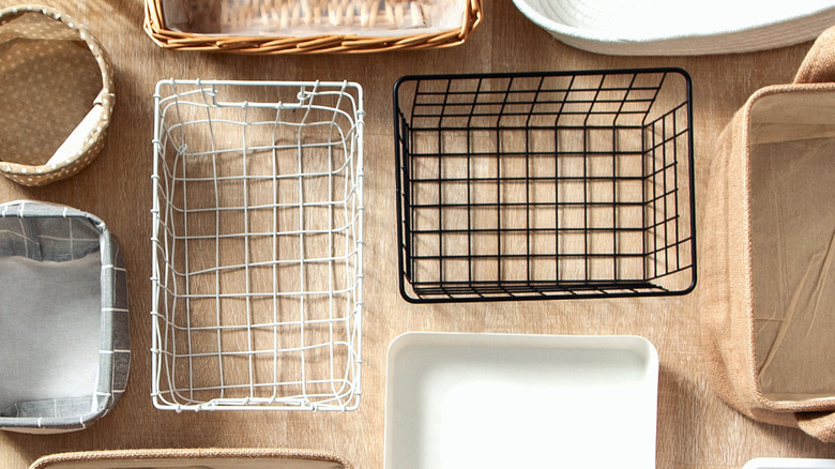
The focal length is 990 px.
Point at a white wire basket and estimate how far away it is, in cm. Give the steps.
Location: (257, 246)
Opposite edges: (254, 407), (260, 82)
Apparent size = sqrt((260 - 254)^2 + (407 - 82)^2) = 325 px
Actual size ≈ 30.4 cm
Depth = focal length * actual size / apparent size = 990 * 30.4 / 325 = 92.6 cm
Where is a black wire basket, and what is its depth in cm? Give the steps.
Location: (544, 184)
Opposite edges: (398, 191), (692, 180)
Apparent size = sqrt((692 - 398)^2 + (191 - 180)^2) = 294 px
Actual size ≈ 27.6 cm
Depth = focal length * actual size / apparent size = 990 * 27.6 / 294 = 92.9 cm
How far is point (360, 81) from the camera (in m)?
0.933
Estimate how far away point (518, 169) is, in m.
0.932
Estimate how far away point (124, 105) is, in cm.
93.3
